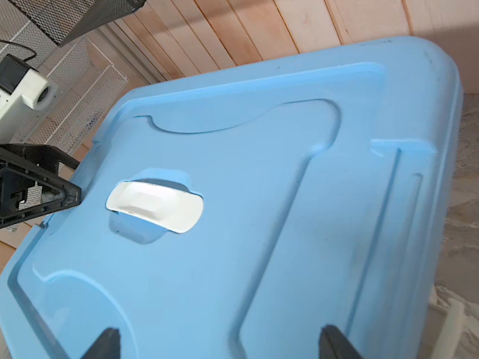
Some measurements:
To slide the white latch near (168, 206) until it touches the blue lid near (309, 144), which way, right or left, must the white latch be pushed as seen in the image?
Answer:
right
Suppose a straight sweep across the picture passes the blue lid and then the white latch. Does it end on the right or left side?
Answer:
left
